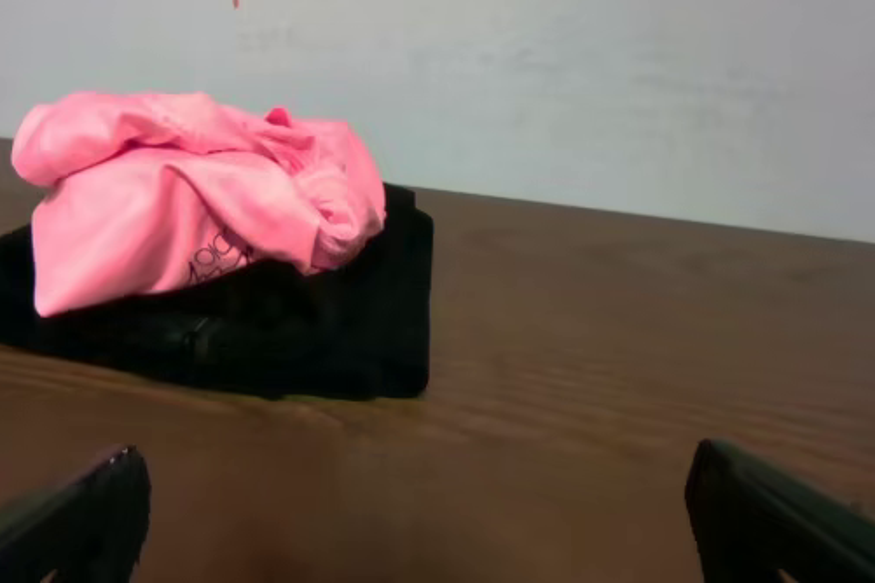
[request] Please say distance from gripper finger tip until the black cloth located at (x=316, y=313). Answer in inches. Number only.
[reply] 10
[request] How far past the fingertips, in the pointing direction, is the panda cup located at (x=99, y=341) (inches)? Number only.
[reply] Not visible.
